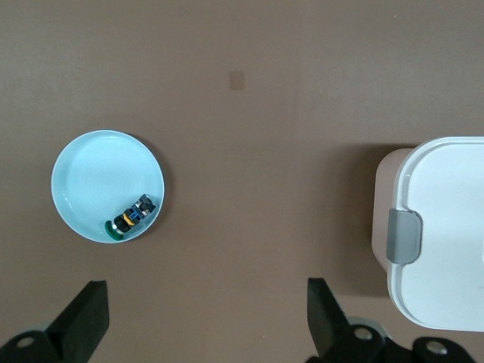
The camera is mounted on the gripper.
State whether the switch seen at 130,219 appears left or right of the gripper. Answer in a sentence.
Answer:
Aligning the TCP with the switch seen at 130,219 requires a shift to the left.
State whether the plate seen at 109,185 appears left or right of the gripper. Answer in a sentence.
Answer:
Aligning the TCP with the plate seen at 109,185 requires a shift to the left.
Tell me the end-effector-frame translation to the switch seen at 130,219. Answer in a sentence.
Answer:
In the end effector's own frame, reaching the switch seen at 130,219 takes a move of 14.8 centimeters to the left, 6.6 centimeters down and 35.8 centimeters forward.
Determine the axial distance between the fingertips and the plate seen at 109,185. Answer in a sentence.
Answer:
To be level with the plate seen at 109,185, the gripper must still advance 39.6 centimeters.
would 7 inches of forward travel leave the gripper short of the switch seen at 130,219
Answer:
Yep
